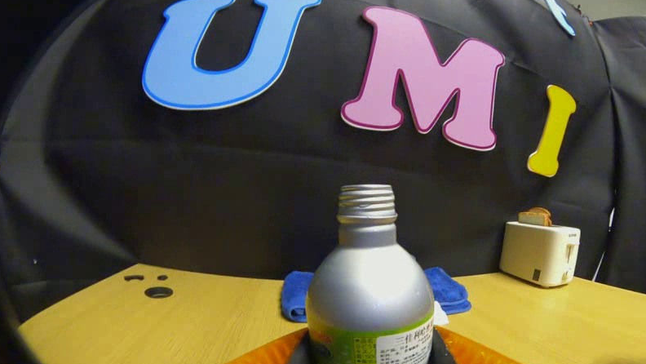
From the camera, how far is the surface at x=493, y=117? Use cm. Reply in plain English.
From where the picture was taken, the surface at x=493, y=117 is about 48.7 cm away.
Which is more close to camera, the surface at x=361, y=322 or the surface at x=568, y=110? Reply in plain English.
Weighing the surface at x=361, y=322 against the surface at x=568, y=110 for camera distance, the nearer is the surface at x=361, y=322.
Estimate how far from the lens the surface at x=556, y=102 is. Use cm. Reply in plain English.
The estimated depth of the surface at x=556, y=102 from the camera is 49.0 cm.
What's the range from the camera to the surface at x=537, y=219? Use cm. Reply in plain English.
The image puts the surface at x=537, y=219 at a depth of 49.7 cm.
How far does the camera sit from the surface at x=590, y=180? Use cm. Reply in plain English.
The depth of the surface at x=590, y=180 is 51.3 cm.
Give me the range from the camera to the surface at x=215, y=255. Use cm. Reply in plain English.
From the lens, the surface at x=215, y=255 is about 48.1 cm away.
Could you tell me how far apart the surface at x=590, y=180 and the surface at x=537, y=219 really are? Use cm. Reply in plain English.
A straight line from the surface at x=590, y=180 to the surface at x=537, y=219 would be 32.9 cm long.
